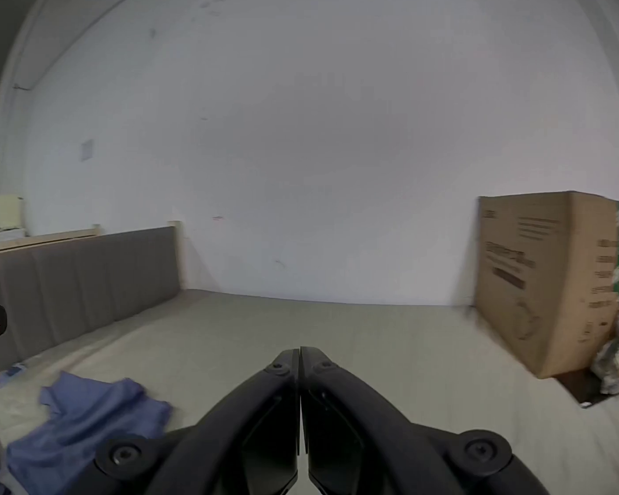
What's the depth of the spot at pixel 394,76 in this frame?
The depth is 36.9 in.
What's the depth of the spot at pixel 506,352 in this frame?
The depth is 23.5 in.
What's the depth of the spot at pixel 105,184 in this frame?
The depth is 54.8 in.
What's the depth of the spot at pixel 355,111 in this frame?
The depth is 39.7 in.
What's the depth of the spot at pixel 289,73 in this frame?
The depth is 40.8 in.
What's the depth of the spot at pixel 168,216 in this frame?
The depth is 51.2 in.
